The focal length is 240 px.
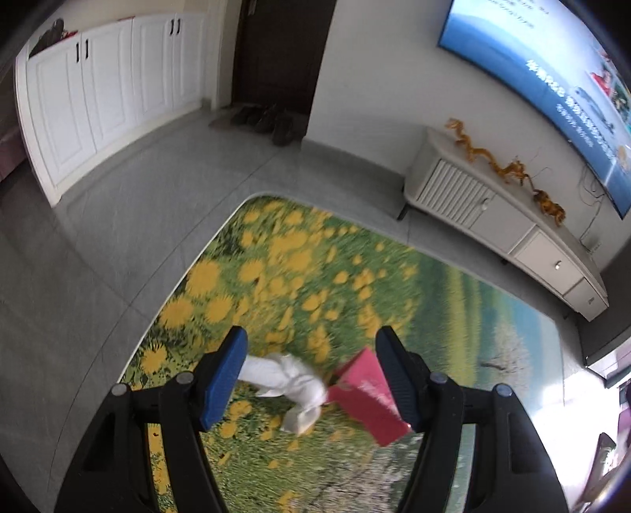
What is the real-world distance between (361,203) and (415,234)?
290 mm

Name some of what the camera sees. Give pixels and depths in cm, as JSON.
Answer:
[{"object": "red carton", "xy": [366, 399], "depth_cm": 14.9}, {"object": "crumpled white tissue", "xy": [290, 381], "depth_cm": 15.2}, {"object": "flower-printed rug", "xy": [299, 268], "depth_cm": 24.2}]

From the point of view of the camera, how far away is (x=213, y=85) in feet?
4.769

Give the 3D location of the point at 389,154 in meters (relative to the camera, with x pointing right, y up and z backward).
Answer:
(0.396, 0.574, -1.113)

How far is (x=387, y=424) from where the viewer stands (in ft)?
0.472

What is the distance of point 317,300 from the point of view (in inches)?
8.86

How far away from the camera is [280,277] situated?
233 mm

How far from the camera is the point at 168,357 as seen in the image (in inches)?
6.54

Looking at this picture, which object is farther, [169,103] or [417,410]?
[169,103]

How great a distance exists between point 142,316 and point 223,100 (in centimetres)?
190.7

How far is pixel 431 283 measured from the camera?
261mm

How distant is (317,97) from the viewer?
1034 millimetres

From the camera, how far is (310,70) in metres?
1.333

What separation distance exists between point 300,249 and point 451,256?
3.275ft

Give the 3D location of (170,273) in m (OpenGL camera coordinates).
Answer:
(-0.482, -0.027, -0.722)

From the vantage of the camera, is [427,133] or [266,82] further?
[266,82]

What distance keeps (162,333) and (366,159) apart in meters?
1.268

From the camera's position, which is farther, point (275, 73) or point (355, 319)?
point (275, 73)
